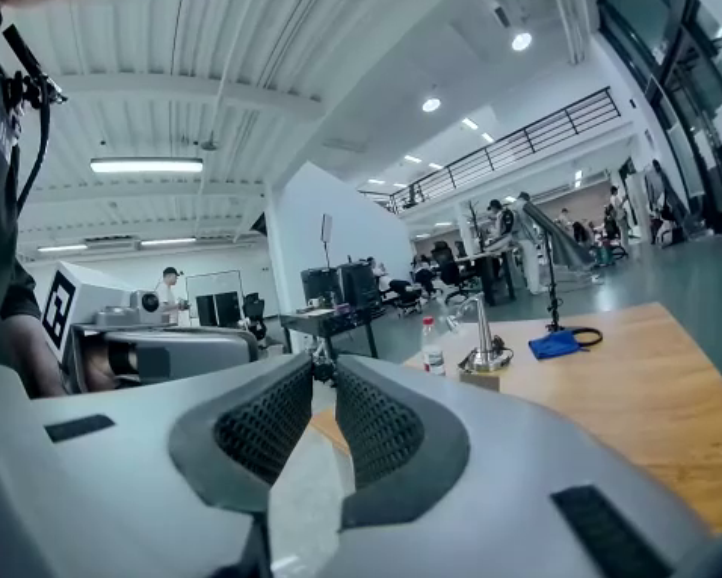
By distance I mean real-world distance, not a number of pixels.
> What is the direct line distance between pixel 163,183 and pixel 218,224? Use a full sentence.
distance from pixel 163,183 to pixel 218,224 is roughly 1.57m
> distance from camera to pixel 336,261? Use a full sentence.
The photo places pixel 336,261 at a depth of 3.81m.
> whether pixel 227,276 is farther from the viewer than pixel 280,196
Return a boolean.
true
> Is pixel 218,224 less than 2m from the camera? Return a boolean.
false
